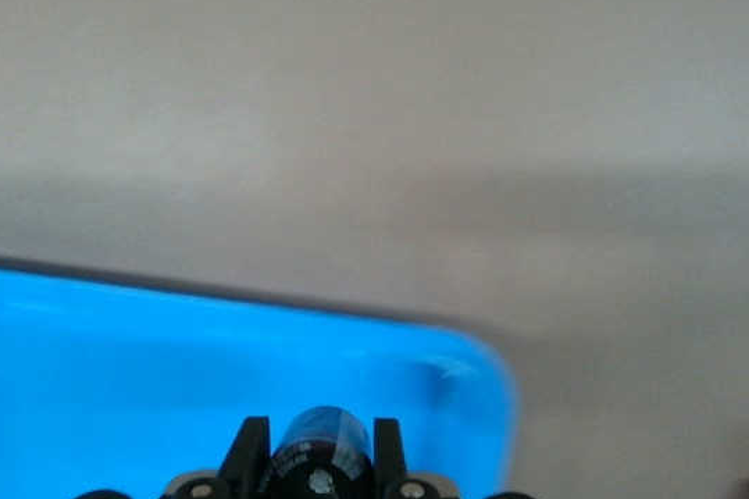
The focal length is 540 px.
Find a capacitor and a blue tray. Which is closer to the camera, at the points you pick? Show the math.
Capacitor: at (316, 498), depth ≈ 12.6 cm
Blue tray: at (53, 389), depth ≈ 27.7 cm
Comparison: 12.6 < 27.7
Closer to the camera: capacitor
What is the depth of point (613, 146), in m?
0.242
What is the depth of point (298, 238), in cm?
25.8
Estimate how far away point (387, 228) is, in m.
0.254
